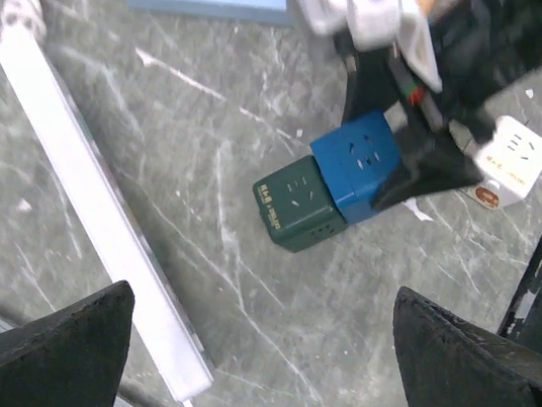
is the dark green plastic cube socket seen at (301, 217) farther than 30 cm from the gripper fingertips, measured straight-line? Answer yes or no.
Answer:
no
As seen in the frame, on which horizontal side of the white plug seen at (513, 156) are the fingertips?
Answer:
left
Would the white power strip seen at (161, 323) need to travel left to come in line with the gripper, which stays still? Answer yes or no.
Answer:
no
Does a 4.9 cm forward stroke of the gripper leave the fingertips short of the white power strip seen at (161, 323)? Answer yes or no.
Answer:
yes
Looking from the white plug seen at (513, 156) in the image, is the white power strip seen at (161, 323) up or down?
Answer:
down
